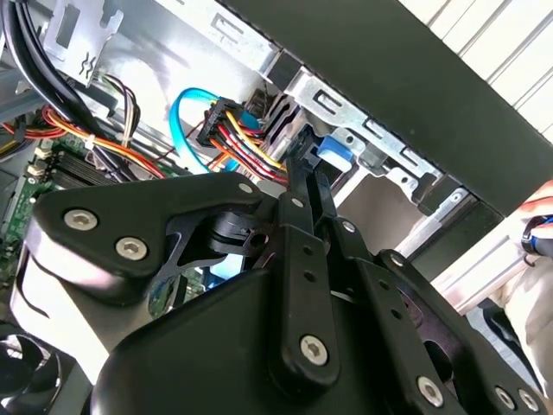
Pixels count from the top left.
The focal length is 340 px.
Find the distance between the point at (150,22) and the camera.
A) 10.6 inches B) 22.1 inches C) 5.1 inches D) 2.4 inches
A) 10.6 inches
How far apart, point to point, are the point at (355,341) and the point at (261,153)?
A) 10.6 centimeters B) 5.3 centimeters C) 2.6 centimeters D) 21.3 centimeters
A) 10.6 centimeters
